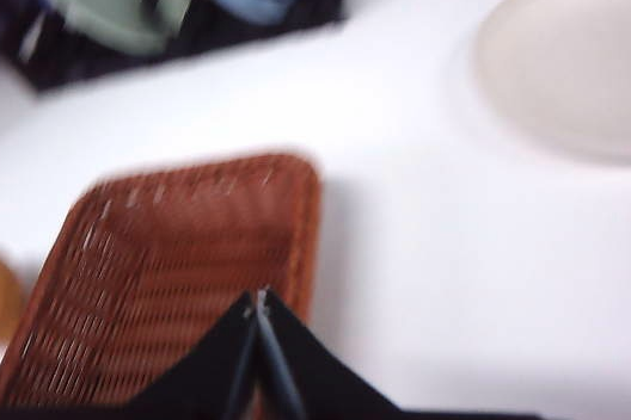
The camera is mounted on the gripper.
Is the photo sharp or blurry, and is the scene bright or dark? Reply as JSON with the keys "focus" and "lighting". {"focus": "blurry", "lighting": "bright"}
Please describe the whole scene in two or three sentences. A reddish-brown woven basket with nothing visible inside sits on a white surface, with the dark tips of a gripper in front of it at the bottom of the view. Part of a pale, rounded object that looks like a plate shows at the top right, and a bit of something orange-brown shows at the left edge. Beyond the white surface, at the top left, is a dark area with blurred pale green and blue shapes.
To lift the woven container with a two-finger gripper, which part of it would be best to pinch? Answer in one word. Rim
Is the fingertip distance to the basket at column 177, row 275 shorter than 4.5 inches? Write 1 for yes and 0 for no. 0
